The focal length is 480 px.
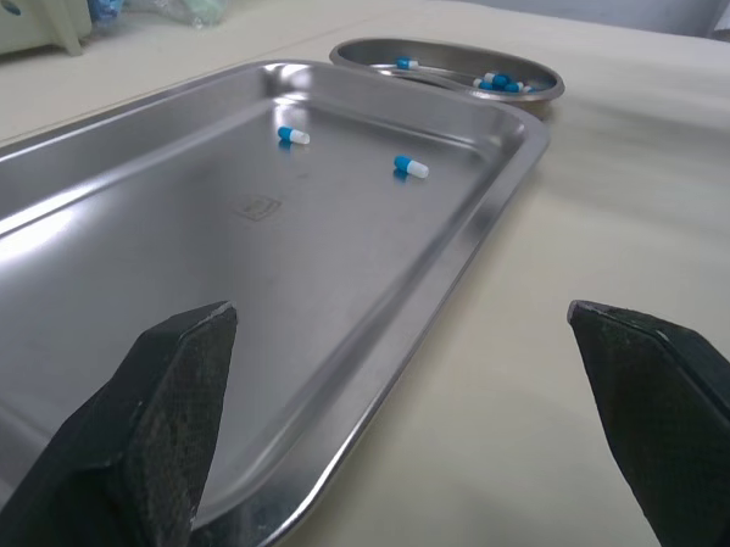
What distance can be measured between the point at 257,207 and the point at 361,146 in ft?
0.295

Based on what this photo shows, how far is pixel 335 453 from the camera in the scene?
0.366ft

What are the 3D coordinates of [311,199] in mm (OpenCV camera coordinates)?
(-27, -37, 242)

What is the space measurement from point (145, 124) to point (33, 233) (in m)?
0.095

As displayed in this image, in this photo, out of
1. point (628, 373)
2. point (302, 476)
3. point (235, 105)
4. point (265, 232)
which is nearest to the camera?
point (628, 373)

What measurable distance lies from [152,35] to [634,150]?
44.3cm

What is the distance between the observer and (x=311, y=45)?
0.466 metres

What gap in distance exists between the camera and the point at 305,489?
10.4 centimetres

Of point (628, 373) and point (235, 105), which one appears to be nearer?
point (628, 373)

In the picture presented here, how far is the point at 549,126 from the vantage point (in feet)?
1.081

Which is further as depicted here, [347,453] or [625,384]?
[347,453]

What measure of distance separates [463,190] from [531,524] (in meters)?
0.171

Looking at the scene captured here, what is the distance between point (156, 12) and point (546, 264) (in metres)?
0.523

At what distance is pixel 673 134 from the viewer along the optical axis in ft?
1.089

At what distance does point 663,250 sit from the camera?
22.0 centimetres

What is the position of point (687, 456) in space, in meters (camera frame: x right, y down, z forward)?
(0.045, 0.026, 0.067)

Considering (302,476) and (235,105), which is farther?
(235,105)

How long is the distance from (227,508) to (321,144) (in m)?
0.232

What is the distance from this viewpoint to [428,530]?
0.119m

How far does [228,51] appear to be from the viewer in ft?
1.435

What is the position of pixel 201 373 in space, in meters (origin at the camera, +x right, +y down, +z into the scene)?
(-0.028, 0.017, 0.082)

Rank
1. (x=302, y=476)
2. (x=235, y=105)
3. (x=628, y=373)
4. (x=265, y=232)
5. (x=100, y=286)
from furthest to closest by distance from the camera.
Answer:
(x=235, y=105) > (x=265, y=232) > (x=100, y=286) > (x=302, y=476) > (x=628, y=373)

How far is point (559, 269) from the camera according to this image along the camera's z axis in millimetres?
205
